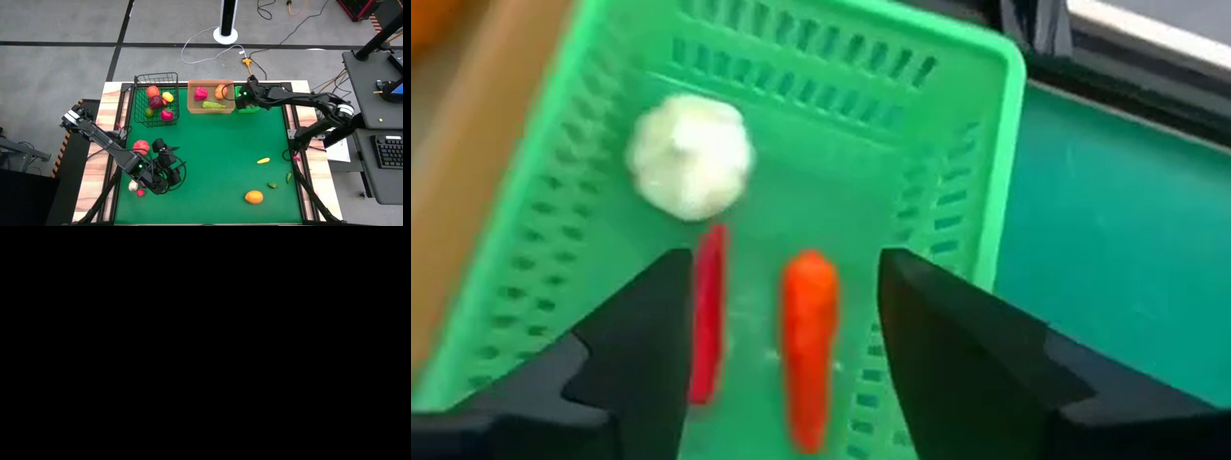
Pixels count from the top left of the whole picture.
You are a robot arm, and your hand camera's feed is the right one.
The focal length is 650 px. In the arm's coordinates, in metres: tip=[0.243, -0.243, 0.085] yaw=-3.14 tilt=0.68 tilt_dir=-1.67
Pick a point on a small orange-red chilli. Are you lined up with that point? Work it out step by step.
Small orange-red chilli: at (805, 340)
Where the gripper would land, going straight down: (751, 327)
Error right in the picture ≈ 0.014 m
Error up in the picture ≈ -0.004 m
Picture right, in the arm's axes = (cos(yaw), sin(yaw)) = (cos(-3.14), sin(-3.14)) = (-1.000, -0.002)
Picture up, in the arm's axes = (-sin(yaw), cos(yaw)) = (0.002, -1.000)
Move = error right · picture right + error up · picture up = 0.014 · (-1.000, -0.002) + (-0.004) · (0.002, -1.000) = (-0.014, 0.004) m
Goal = tip + move = (0.243, -0.243) + (-0.014, 0.004) = (0.229, -0.239) m
Length of the move = √((-0.014)² + 0.004²) = 0.015 m
Lined up (within 0.02 m)? 0.015 < 0.02, so yes
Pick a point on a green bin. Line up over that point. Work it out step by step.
Green bin: at (962, 166)
Where the gripper would land, going straight down: (751, 327)
Error right in the picture ≈ 0.054 m
Error up in the picture ≈ 0.040 m
Picture right, in the arm's axes = (cos(yaw), sin(yaw)) = (cos(-3.14), sin(-3.14)) = (-1.000, -0.002)
Picture up, in the arm's axes = (-sin(yaw), cos(yaw)) = (0.002, -1.000)
Move = error right · picture right + error up · picture up = 0.054 · (-1.000, -0.002) + 0.040 · (0.002, -1.000) = (-0.054, -0.040) m
Goal = tip + move = (0.243, -0.243) + (-0.054, -0.040) = (0.189, -0.283) m
Length of the move = √((-0.054)² + (-0.040)²) = 0.067 m
Already lined up (within 0.02 m)? 0.067 ≥ 0.02, so no
